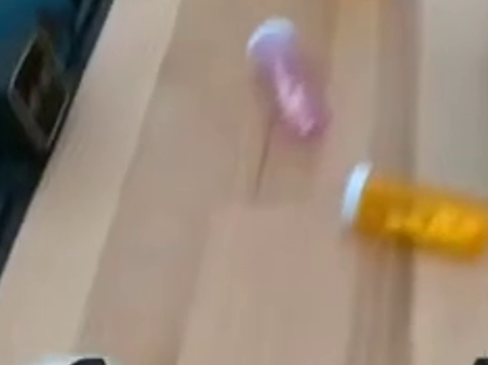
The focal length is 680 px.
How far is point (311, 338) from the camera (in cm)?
27.8
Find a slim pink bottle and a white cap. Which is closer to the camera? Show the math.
Slim pink bottle: pixel (272, 46), depth ≈ 34.4 cm
White cap: pixel (355, 184), depth ≈ 28.9 cm
Compare the depths: 28.9 < 34.4
Answer: white cap
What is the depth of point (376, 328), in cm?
27.7
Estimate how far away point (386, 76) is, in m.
0.353
